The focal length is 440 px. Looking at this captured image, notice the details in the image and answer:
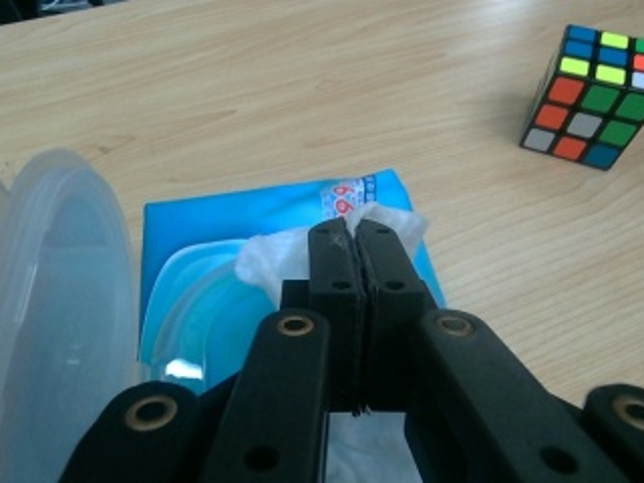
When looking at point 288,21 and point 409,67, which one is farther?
point 288,21

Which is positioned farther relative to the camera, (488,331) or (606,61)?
(606,61)

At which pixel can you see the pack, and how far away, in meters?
(284,206), 0.173 meters

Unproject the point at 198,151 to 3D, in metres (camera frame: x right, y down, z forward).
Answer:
(-0.083, -0.060, 0.291)

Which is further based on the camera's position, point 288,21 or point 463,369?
point 288,21

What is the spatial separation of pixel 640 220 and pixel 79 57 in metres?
0.424

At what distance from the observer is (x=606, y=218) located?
0.259 m

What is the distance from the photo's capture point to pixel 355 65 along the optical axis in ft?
1.134

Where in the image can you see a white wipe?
(270,260)

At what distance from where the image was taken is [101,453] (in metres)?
0.050

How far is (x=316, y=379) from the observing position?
61mm

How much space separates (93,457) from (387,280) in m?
0.055

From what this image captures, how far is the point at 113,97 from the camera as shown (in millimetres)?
324

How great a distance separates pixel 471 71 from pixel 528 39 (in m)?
0.070

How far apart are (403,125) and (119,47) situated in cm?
25.0

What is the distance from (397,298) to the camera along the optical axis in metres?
0.080

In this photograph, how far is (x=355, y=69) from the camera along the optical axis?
343 mm

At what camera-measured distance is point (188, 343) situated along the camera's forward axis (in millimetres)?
129

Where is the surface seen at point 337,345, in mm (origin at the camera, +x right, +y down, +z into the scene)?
(3, 19, 82)
